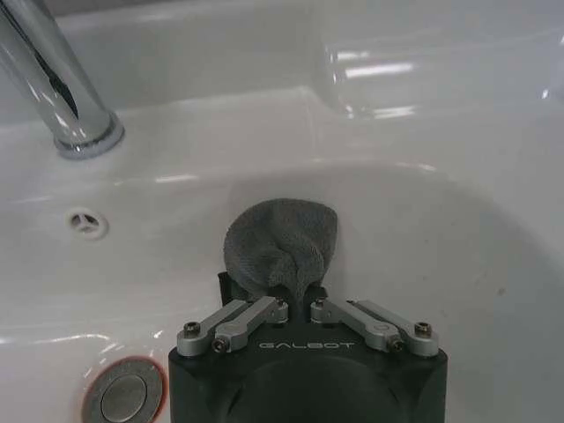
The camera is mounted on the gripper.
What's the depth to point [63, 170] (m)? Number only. 0.247
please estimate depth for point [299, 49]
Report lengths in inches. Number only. 10.6
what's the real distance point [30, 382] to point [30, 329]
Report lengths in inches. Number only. 1.6
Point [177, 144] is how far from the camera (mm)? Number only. 260
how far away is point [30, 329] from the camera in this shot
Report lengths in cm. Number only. 28.6
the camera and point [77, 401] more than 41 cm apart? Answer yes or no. No
